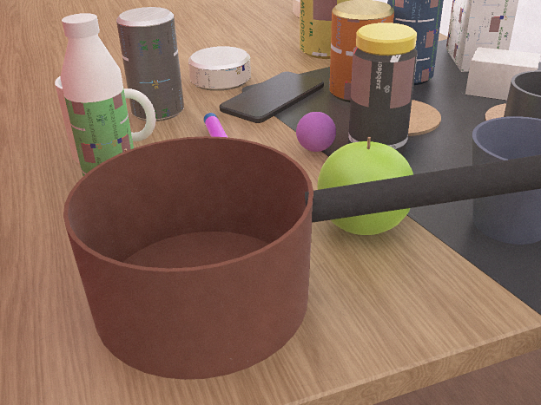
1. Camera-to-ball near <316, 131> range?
From where the picture was taken, the ball near <316, 131> is about 62.5 centimeters away.
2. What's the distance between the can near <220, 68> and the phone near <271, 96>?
The estimated distance from the phone near <271, 96> to the can near <220, 68> is 8.3 centimeters.
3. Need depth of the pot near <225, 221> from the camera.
The camera depth at the pot near <225, 221> is 52.1 centimeters.
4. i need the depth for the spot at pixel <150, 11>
From where the picture was taken, the spot at pixel <150, 11> is about 69.5 centimeters away.
